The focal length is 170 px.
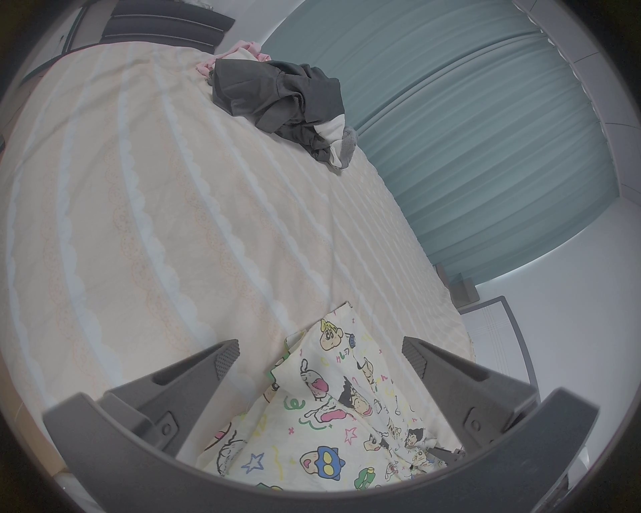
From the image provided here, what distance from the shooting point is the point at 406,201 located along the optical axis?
130.4 centimetres

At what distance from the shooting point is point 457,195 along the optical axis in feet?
3.559

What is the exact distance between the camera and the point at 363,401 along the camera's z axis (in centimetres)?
15.5

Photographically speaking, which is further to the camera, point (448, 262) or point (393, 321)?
point (448, 262)

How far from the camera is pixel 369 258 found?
40.0 centimetres

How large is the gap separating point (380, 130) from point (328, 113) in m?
1.153

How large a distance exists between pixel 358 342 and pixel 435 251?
4.891ft

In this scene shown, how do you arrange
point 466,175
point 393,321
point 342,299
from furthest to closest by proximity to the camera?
point 466,175 > point 393,321 > point 342,299

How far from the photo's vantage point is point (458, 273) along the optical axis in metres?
1.395

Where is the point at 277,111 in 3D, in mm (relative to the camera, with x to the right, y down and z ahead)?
(-83, -285, 272)

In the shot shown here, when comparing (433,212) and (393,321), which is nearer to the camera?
(393,321)

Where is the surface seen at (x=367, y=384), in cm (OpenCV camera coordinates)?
(7.0, 18.8, 21.4)

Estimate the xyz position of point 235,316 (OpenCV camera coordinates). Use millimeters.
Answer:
(-79, 56, 148)

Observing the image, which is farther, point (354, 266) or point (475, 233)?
point (475, 233)

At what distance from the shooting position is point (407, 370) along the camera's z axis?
12.66 inches

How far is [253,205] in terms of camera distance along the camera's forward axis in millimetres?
217

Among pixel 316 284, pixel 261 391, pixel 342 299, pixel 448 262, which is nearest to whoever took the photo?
pixel 261 391

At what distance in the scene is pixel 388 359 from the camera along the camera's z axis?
11.27 inches

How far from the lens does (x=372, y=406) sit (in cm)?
16.7

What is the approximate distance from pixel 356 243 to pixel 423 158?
124.1 centimetres

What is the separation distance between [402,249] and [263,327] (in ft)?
2.135

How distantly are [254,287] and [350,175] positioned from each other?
55.7cm

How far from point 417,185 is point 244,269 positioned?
4.801 ft
